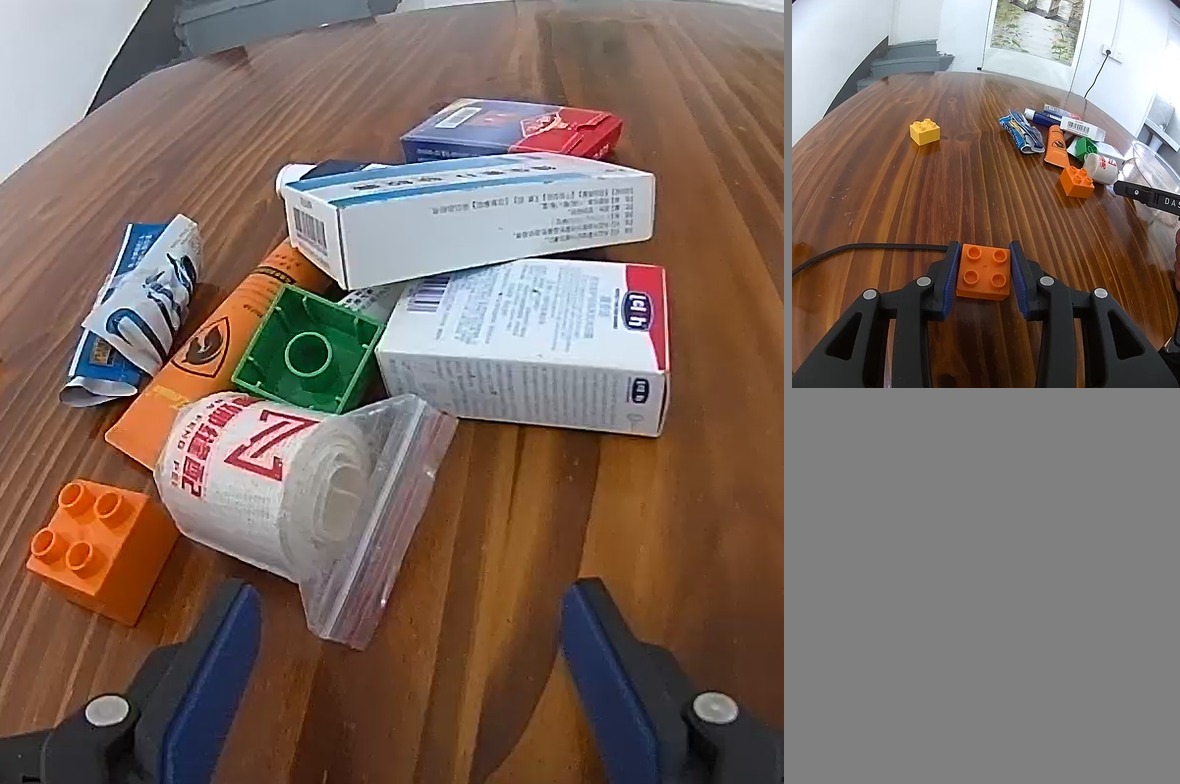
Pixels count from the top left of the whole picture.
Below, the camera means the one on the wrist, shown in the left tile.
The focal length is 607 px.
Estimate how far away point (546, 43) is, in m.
0.325
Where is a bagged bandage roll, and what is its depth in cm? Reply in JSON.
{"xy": [272, 486], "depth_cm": 12.2}
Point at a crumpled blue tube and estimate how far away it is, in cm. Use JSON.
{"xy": [146, 299], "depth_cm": 20.4}
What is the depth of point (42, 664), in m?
0.149
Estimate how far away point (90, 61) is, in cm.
145.9
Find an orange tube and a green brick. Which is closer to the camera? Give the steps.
Orange tube: pixel (205, 354), depth ≈ 18.5 cm
Green brick: pixel (311, 350), depth ≈ 16.3 cm
Compare the depths: 16.3 < 18.5
Closer to the camera: green brick
